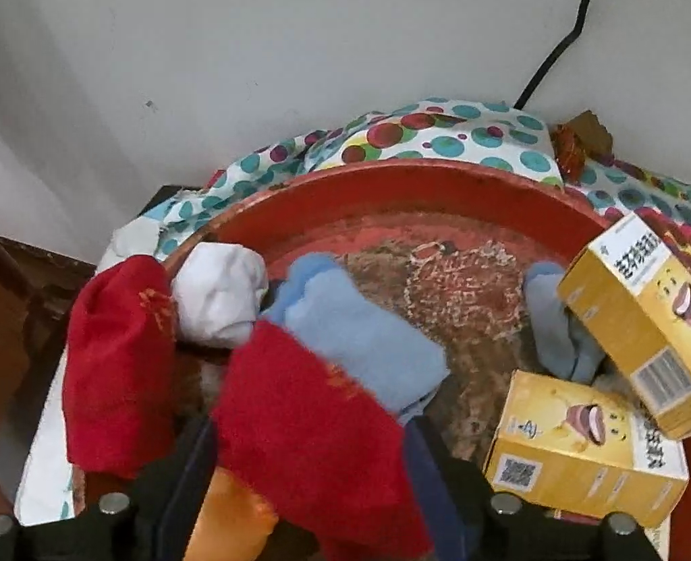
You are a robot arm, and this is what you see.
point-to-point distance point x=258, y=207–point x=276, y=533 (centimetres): 18.4
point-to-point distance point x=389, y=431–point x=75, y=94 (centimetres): 65.7
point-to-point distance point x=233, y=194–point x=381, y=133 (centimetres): 21.9
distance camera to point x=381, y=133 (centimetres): 31.1
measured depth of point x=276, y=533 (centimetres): 16.4
